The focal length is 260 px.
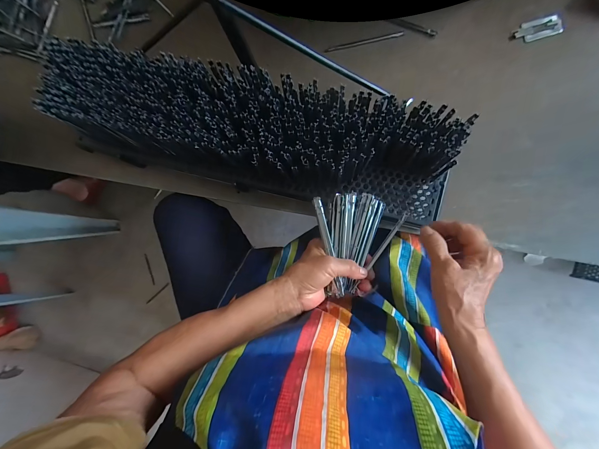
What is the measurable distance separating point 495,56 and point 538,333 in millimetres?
944

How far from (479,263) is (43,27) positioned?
2.845 ft

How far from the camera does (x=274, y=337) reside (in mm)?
282

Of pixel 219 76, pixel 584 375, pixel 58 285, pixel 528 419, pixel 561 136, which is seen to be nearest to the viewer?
pixel 528 419

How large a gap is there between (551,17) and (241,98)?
0.503 meters

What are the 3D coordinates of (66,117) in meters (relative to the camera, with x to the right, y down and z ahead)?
(-0.334, -0.153, 0.378)

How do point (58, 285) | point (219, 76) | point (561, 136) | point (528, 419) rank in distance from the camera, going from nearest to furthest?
point (528, 419) → point (219, 76) → point (561, 136) → point (58, 285)

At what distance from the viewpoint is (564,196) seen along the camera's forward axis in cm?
40.4

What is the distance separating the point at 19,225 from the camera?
805 mm

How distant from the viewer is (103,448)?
18.0 centimetres

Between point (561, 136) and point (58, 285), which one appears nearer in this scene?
point (561, 136)

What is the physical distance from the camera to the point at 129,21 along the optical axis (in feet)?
1.676

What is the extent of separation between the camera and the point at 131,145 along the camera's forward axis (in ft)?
1.263

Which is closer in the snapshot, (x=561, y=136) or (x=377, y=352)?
(x=377, y=352)

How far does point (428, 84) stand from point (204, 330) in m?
0.511

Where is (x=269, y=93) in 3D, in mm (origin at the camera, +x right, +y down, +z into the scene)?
(-37, -163, 327)

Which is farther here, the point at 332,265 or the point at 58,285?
the point at 58,285

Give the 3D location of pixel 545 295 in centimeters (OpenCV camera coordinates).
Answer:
(84.6, 24.4, 90.4)

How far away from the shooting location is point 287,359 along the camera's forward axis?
0.255m

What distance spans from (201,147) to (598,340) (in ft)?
4.278

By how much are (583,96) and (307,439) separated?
1.907ft

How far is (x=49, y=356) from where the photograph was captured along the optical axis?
44.37 inches

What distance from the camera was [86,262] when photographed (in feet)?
3.938
